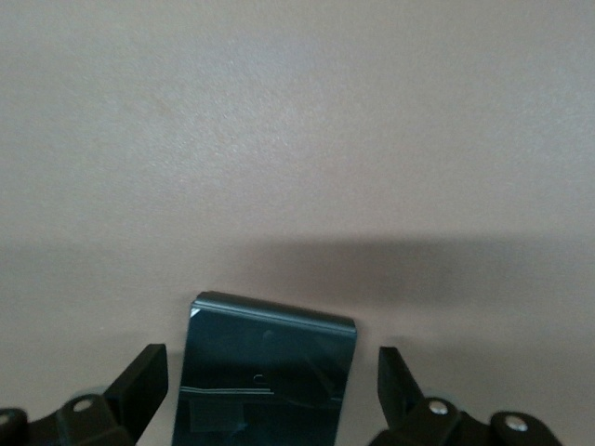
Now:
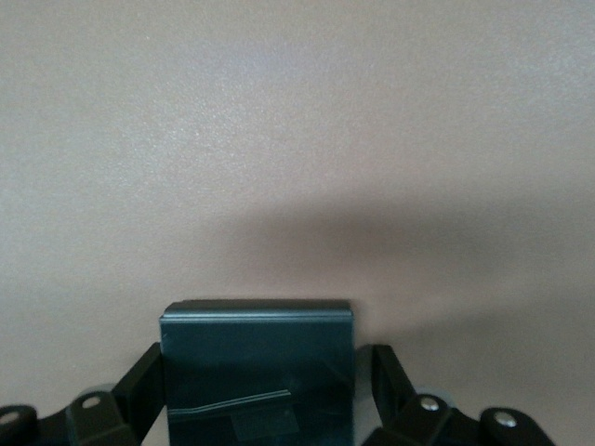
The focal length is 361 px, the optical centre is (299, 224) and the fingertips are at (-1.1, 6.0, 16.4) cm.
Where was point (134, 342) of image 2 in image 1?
[160, 318]
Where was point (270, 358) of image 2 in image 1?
[280, 356]
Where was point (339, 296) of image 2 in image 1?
[346, 314]
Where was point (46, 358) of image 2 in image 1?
[79, 316]
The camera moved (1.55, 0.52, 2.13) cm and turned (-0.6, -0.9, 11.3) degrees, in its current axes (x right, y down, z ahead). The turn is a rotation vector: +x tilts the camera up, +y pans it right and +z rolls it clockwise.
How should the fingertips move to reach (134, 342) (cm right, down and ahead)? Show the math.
Same point in image 1: (160, 318)
Lens distortion: small
Without the rotation = (160, 318) rotated by (0.6, 0.9, -11.3) degrees = (187, 338)
Parallax in x = 187 - 134 = 53 px
Pixels from centre = 187 - 299 = -112 px
Depth = (focal length · move right - pixels from centre · move ahead) / parallax = (361 · 1.55 - (-112) · 2.13) / 53 = (559.55 - (-238.56)) / 53 = 798.11 / 53 = 15.1 cm
Right of the camera = (x - centre x) · depth / focal length = (134 - 299) · 15.1 / 361 = -6.9 cm
Down from the camera = (y - centre y) · depth / focal length = (342 - 224) · 15.1 / 361 = 4.9 cm
From the fingertips = (right, down, depth) - fingertips = (-6.9, 4.9, 15.1) - (-1.1, 6.0, 16.4) = (-5.8, -1.1, -1.3) cm
Is that point where the fingertips would close? no
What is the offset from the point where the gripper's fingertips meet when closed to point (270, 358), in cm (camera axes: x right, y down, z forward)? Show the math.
Same point in image 1: (280, 356)
Lens distortion: small
Without the rotation = (280, 356) rotated by (0.6, 0.9, -11.3) degrees = (311, 352)
Parallax in x = 311 - 270 = 41 px
Pixels from centre = 311 - 299 = 12 px
Depth = (focal length · move right - pixels from centre · move ahead) / parallax = (361 · 1.55 - 12 · 2.13) / 41 = (559.55 - 25.56) / 41 = 533.99 / 41 = 13.0 cm
Right of the camera = (x - centre x) · depth / focal length = (270 - 299) · 13.0 / 361 = -1.0 cm
Down from the camera = (y - centre y) · depth / focal length = (358 - 224) · 13.0 / 361 = 4.8 cm
From the fingertips = (right, down, depth) - fingertips = (-1.0, 4.8, 13.0) - (-1.1, 6.0, 16.4) = (0.1, -1.2, -3.4) cm
Is that point where the fingertips would close? maybe
